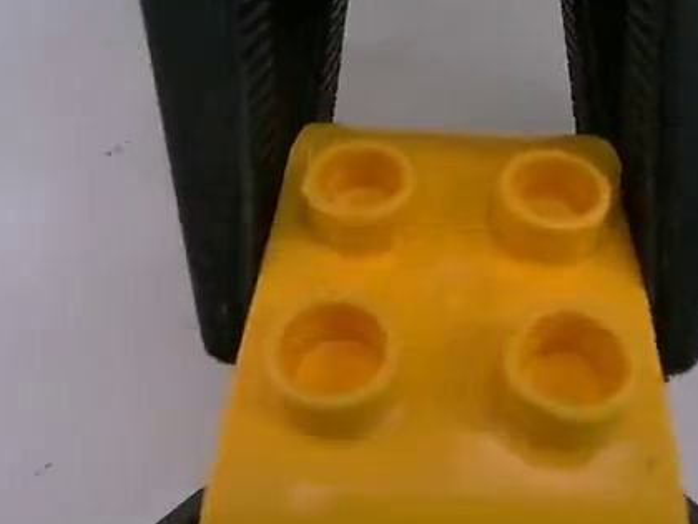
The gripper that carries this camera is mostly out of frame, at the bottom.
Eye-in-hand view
Give the depth of the curved yellow block at 444,493 relative to the camera. Answer in inches. Just the number.
=> 2.1
how to center the jaws on the curved yellow block at 444,493? left or right, up or down, how much
Answer in inches.
=> right 0.0 and up 1.3
